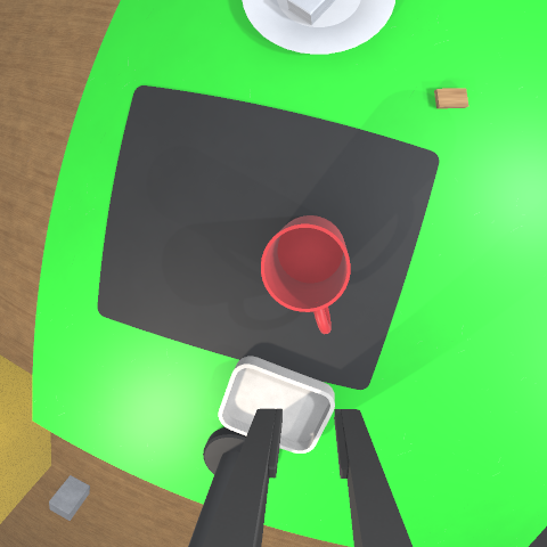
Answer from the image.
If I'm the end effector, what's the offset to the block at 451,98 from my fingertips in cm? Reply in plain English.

Go 15.1 centimeters to the right, 17.9 centimeters up and 28.4 centimeters forward.

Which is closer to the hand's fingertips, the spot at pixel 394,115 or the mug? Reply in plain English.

The mug is closer.

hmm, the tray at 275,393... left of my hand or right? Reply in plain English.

That's left.

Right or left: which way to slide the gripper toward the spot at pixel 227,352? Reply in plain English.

Left, no doubt.

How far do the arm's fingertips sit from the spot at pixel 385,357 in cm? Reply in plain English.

Around 33.6 centimeters to the spot at pixel 385,357.

